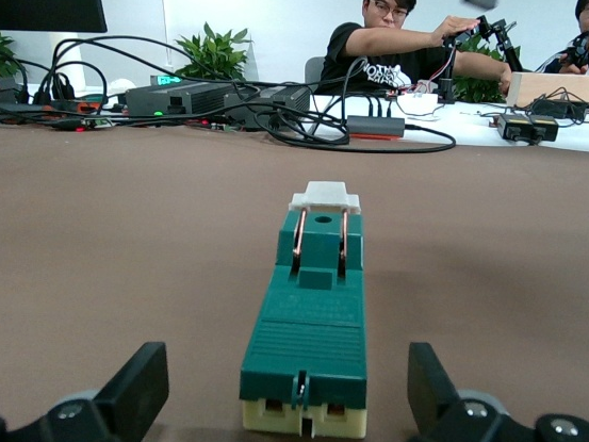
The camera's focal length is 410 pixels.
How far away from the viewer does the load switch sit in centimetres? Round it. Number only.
16
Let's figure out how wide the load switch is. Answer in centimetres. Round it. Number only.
4
